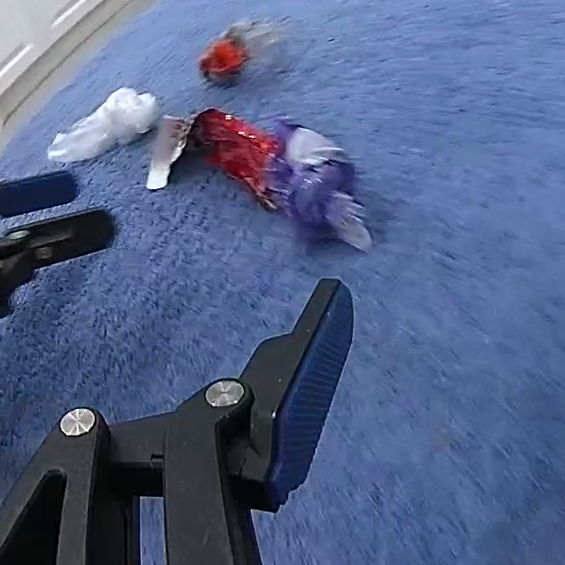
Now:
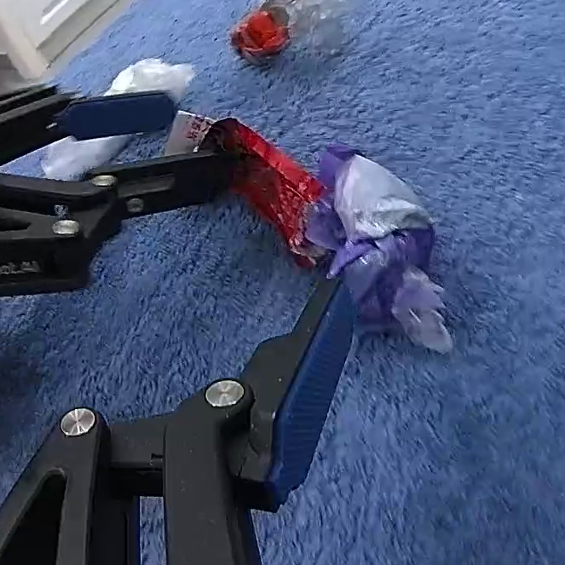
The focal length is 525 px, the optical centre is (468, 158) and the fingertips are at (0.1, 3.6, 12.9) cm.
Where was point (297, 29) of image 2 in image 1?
[253, 52]
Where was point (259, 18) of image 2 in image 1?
[223, 45]
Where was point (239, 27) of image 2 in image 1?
[206, 55]
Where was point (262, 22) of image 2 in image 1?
[225, 48]
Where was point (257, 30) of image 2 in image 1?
[222, 54]
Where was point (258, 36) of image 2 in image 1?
[223, 59]
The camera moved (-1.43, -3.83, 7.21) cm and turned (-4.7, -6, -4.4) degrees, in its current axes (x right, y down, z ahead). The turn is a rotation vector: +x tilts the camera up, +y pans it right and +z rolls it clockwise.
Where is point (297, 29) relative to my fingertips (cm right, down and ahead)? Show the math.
Same point in image 1: (253, 52)
Lens distortion: too large to triangulate
Estimated depth ≈ 22.9 cm
Right of the camera ≈ -7.9 cm
Down from the camera ≈ -6.0 cm
From the fingertips = (right, down, depth) - fingertips = (-7.9, -6.0, 22.9) - (0.1, 3.6, 12.9) = (-8.0, -9.6, 10.0) cm
Would closing now pinch that exact spot? no
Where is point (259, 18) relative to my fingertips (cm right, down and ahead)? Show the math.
Same point in image 1: (223, 45)
Lens distortion: too large to triangulate
Estimated depth ≈ 22.9 cm
Right of the camera ≈ -9.9 cm
Down from the camera ≈ -6.7 cm
From the fingertips = (right, down, depth) - fingertips = (-9.9, -6.7, 22.9) - (0.1, 3.6, 12.9) = (-10.0, -10.3, 10.0) cm
Would closing now pinch that exact spot? no
